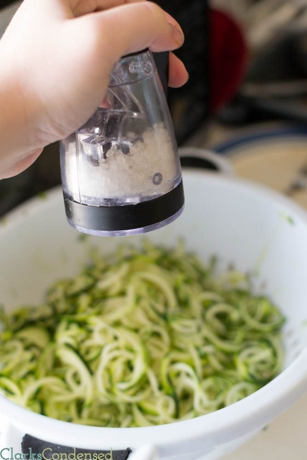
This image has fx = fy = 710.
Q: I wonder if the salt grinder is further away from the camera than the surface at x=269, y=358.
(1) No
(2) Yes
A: 1
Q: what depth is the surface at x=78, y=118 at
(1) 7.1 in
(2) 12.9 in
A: 2
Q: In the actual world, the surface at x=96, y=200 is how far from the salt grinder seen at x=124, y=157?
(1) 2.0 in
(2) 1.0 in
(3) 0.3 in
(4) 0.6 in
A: 2
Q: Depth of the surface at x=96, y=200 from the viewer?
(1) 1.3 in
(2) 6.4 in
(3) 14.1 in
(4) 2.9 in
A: 3
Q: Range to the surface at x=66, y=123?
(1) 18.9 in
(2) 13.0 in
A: 2
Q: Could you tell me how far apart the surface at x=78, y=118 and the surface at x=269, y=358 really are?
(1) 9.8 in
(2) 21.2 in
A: 1
